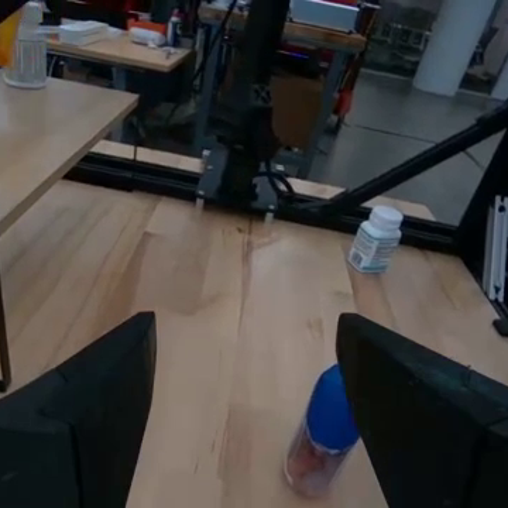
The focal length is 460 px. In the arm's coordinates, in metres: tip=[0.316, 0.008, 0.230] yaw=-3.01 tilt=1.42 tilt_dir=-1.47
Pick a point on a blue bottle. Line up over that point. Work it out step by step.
Blue bottle: at (321, 432)
Going straight down, the gripper lands: below the image
Gap right in the image ≈ 0.089 m
Gap up in the image ≈ 0.121 m
Image right, in the arm's axes = (cos(yaw), sin(yaw)) = (cos(-3.01), sin(-3.01)) = (-0.991, -0.131)
Image up, in the arm's axes = (-sin(yaw), cos(yaw)) = (0.131, -0.991)
Move = gap right × image right + gap up × image up = 0.089 × (-0.991, -0.131) + 0.121 × (0.131, -0.991) = (-0.072, -0.132) m
Goal = tip + move = (0.316, 0.008) + (-0.072, -0.132) = (0.244, -0.124) m
Distance to move = √((-0.072)² + (-0.132)²) = 0.150 m
Lined up before moving (within 0.02 m)? 0.150 ≥ 0.02, so no
